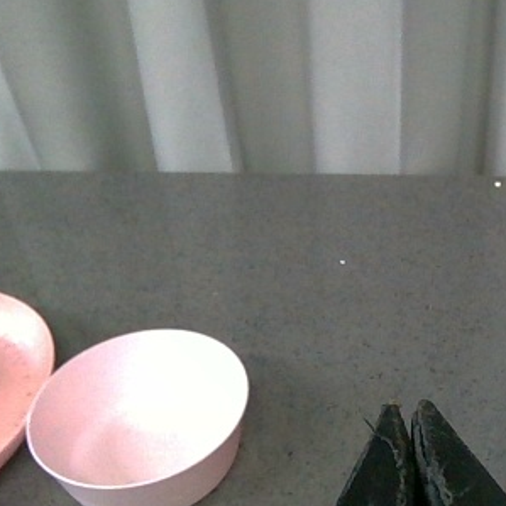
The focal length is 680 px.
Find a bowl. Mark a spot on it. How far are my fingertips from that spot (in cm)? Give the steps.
Where the fingertips would meet: at (407, 421), depth ≈ 10.0 cm
Bowl: at (134, 423), depth ≈ 41.0 cm
Ahead = object depth - fingertip depth = 41.0 - 10.0 = 31.0 cm
Right of the fingertips ≈ -14.2 cm
Down from the fingertips ≈ 7.1 cm
Straight-line distance = √(ahead² + right² + down²) = √(31.0² + (-14.2)² + 7.1²) = 34.8 cm
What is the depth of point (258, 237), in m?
0.608
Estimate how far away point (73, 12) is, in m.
0.660
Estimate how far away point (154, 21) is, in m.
0.636
